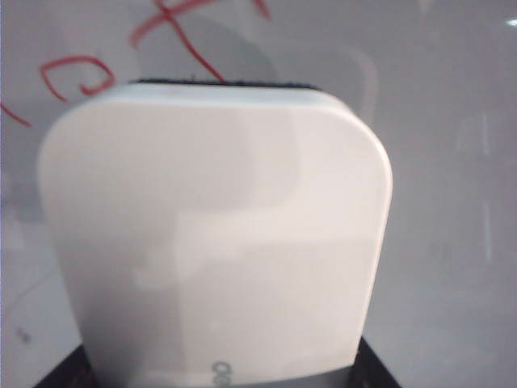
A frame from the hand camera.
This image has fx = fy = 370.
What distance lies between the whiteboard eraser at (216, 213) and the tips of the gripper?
It measures 41mm.
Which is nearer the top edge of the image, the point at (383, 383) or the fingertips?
The fingertips are closer to the top edge than the point at (383, 383).
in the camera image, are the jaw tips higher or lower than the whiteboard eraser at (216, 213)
The jaw tips are lower in the camera image.
